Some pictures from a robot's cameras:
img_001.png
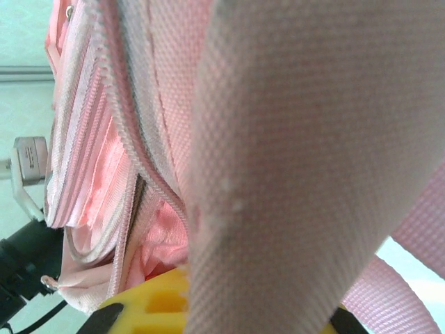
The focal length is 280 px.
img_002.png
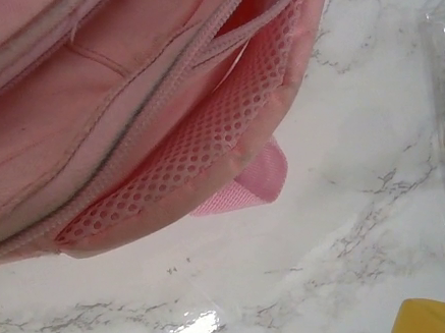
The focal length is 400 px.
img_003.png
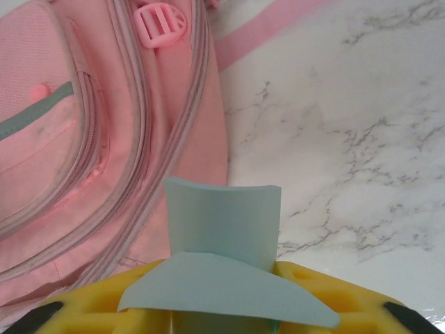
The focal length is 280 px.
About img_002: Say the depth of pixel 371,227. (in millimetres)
248 mm.
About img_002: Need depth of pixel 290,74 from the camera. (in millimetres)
135 mm.
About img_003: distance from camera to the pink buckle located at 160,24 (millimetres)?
208 mm.
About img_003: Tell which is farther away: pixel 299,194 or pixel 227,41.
Pixel 227,41.
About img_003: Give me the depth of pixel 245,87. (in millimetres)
236 mm.
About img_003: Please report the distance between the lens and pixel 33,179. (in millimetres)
174 mm.
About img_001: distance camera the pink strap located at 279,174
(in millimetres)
54 mm.
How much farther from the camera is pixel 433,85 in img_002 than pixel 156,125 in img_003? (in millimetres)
101 mm.
